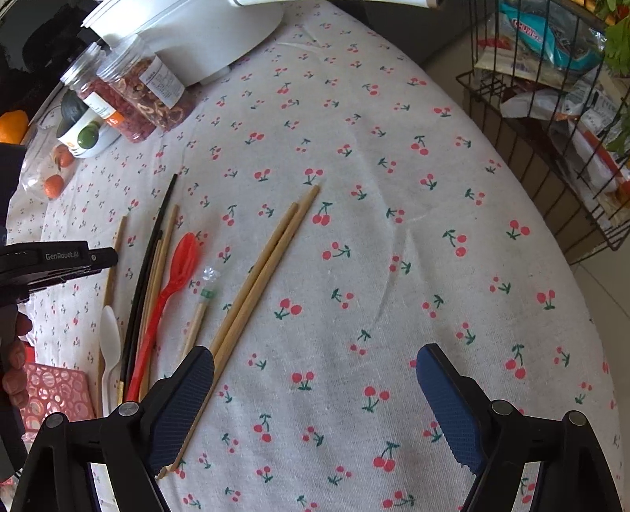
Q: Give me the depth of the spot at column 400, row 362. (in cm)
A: 14.7 cm.
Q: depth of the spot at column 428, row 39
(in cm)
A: Looks like 51.6 cm.
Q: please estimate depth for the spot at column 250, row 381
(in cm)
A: It's about 17.0 cm away.
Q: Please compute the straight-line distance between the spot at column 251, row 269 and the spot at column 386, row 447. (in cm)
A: ~13.8 cm
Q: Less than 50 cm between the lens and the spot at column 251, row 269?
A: Yes.
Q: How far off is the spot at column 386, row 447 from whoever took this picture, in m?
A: 0.132 m.
